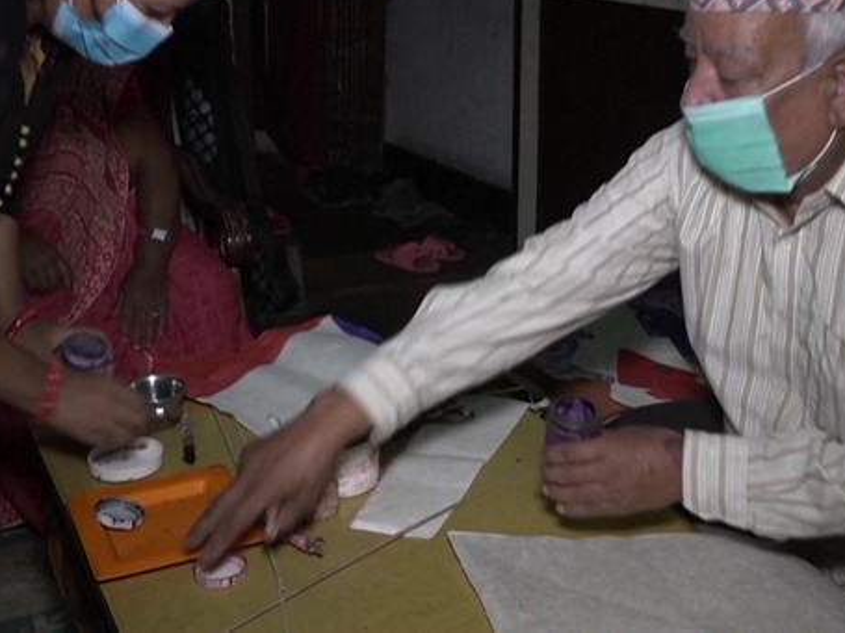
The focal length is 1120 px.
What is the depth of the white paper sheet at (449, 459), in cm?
155.9
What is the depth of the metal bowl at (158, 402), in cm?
173.0
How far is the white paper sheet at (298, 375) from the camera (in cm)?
181.6
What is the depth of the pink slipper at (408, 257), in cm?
463.7
